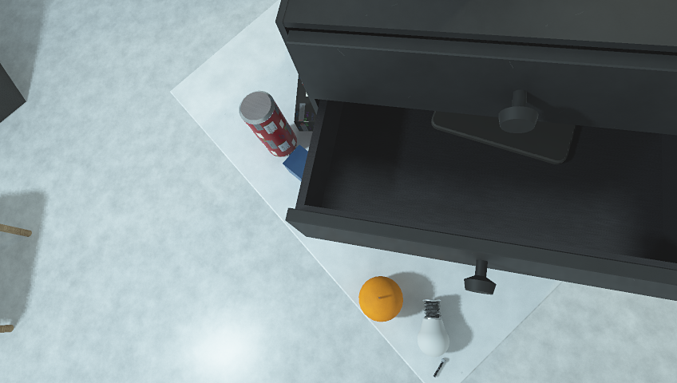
The z-distance from the camera to the bulb at (433, 331) is 537mm.
As for the can at (267, 123) and pixel (364, 179), the farther away is the can at (267, 123).
Seen from the camera, pixel (116, 262) lies further off than pixel (672, 40) by about 1351mm.
